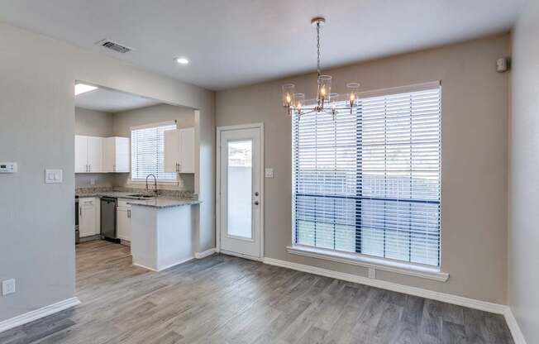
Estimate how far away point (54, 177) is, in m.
2.896
